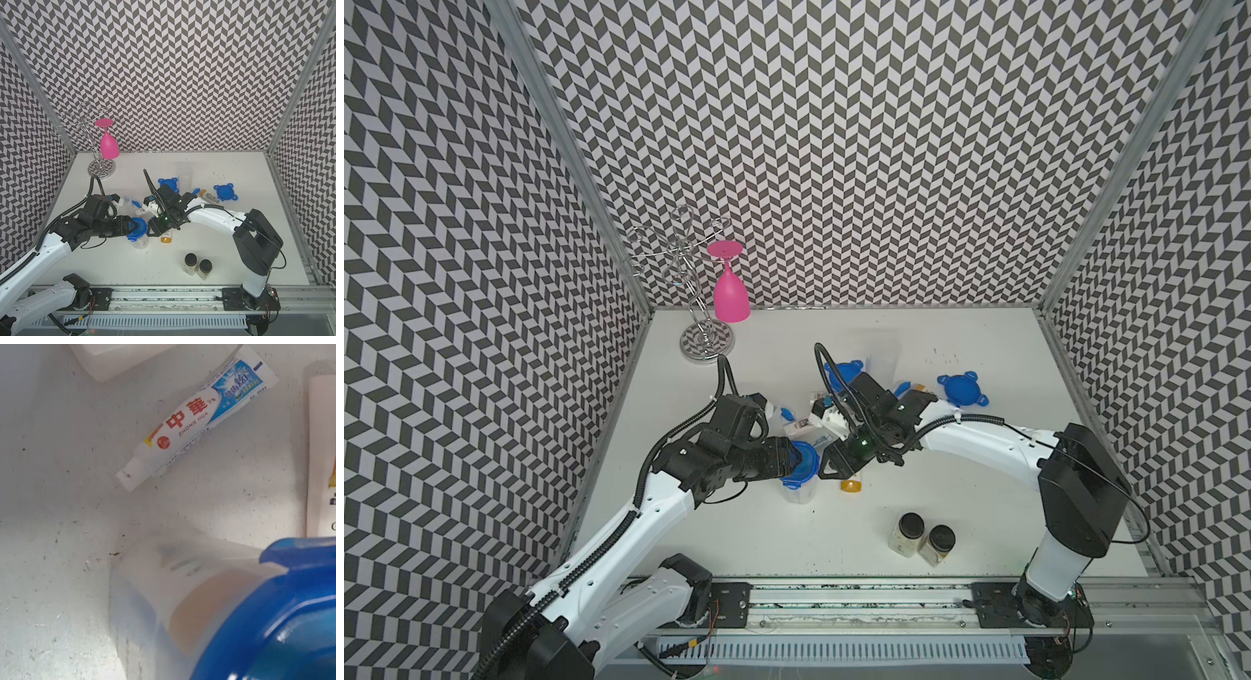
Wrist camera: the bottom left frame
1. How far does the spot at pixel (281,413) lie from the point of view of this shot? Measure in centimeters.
24.1
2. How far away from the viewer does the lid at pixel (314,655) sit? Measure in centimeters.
8.4
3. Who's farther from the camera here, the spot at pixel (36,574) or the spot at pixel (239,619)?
spot at pixel (36,574)
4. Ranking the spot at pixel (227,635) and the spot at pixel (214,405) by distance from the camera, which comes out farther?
spot at pixel (214,405)
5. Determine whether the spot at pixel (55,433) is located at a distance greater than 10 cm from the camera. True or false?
True
